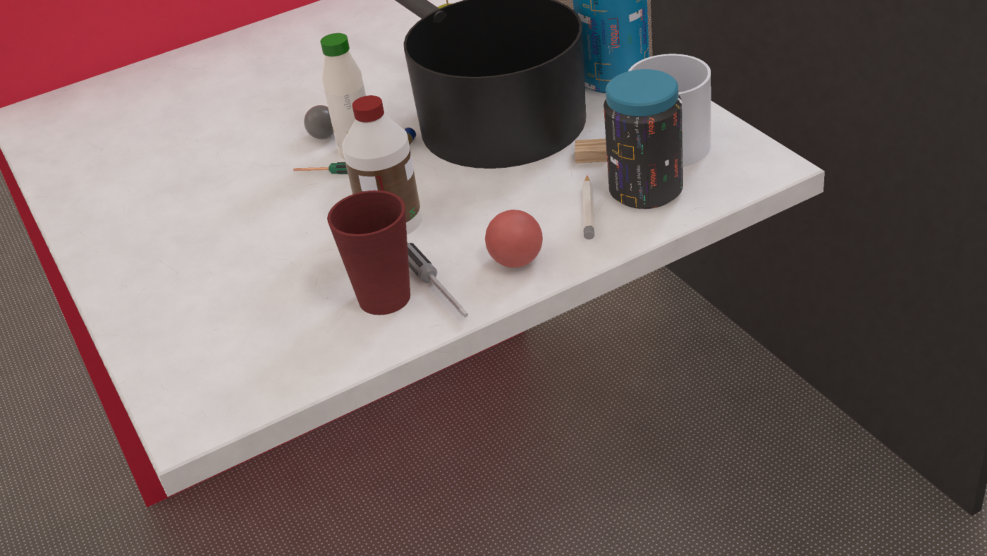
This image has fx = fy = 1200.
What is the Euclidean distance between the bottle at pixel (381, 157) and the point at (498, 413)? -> 3.3 feet
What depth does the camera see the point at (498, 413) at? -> 7.0 feet
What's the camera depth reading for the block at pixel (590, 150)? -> 4.3 feet
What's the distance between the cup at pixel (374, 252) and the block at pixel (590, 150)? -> 1.1 feet
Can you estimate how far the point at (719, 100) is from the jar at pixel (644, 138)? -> 2.8 feet
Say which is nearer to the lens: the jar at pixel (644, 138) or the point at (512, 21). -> The jar at pixel (644, 138)
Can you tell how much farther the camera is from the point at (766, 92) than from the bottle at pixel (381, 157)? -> 2.3 feet
